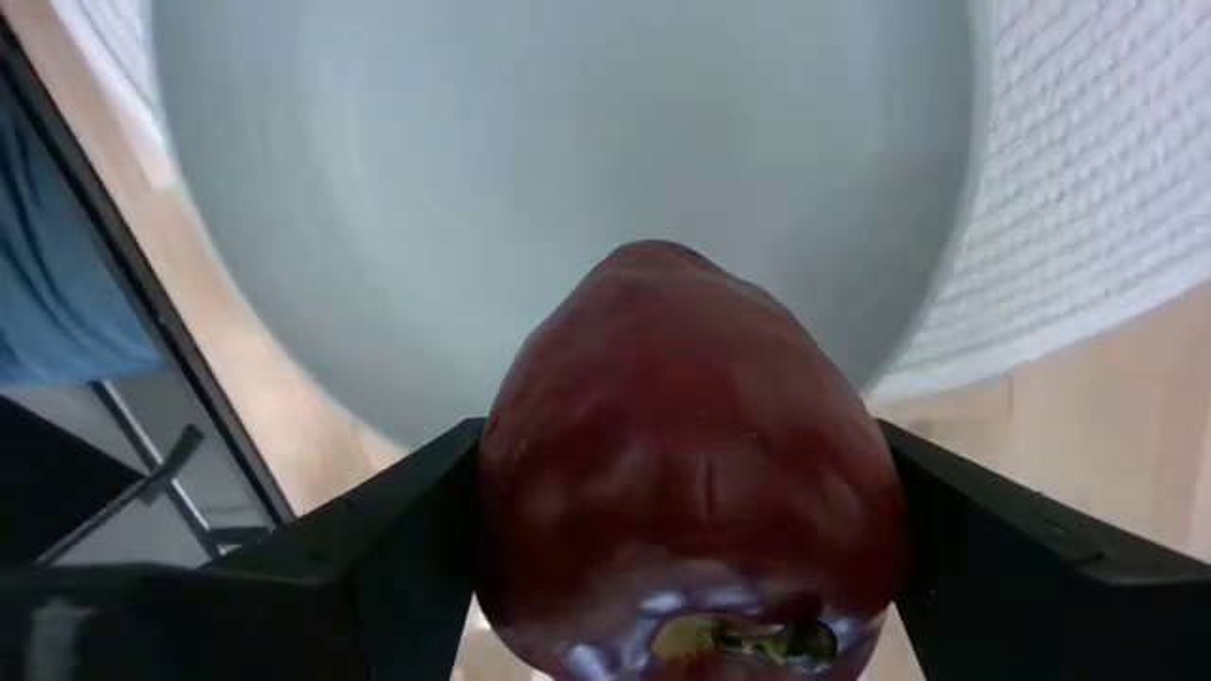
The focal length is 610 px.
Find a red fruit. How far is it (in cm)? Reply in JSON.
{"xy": [691, 485], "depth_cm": 7.2}
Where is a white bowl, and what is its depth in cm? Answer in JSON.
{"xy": [430, 148], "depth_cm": 17.3}
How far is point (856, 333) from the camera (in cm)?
15.7
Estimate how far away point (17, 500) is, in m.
1.391
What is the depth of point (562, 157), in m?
0.163
